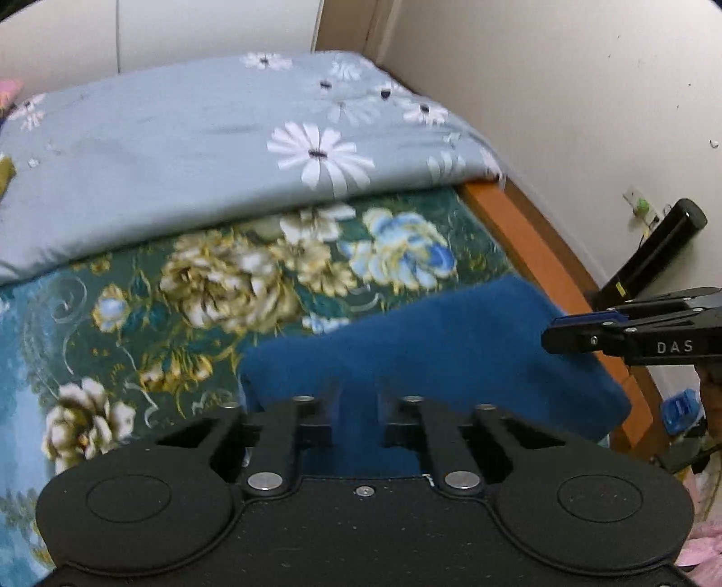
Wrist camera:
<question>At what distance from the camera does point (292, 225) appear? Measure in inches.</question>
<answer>That's 22 in.</answer>
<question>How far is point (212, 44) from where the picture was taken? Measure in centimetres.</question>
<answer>About 117 cm from the camera.</answer>
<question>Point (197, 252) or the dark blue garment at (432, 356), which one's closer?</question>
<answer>The dark blue garment at (432, 356), by the look of it.</answer>
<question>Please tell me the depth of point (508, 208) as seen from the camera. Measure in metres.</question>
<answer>Looks like 0.72 m.</answer>
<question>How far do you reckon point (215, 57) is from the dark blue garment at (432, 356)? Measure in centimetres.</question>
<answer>About 144 cm, straight-line.</answer>
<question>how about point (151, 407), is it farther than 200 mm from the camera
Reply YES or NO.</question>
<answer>YES</answer>
